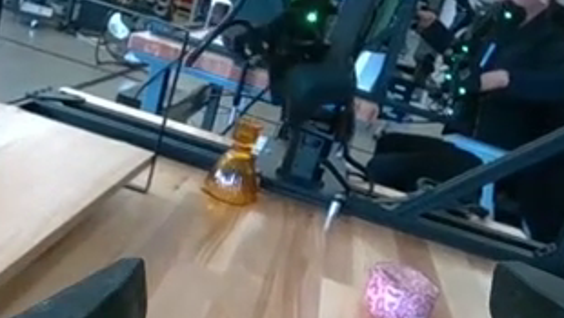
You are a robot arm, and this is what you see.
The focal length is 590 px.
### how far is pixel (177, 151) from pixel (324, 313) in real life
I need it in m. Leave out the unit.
0.372

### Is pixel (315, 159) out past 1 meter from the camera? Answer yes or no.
no

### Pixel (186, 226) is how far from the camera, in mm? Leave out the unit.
597

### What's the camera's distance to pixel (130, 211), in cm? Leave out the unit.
59.2

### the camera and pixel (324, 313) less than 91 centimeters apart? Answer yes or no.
yes

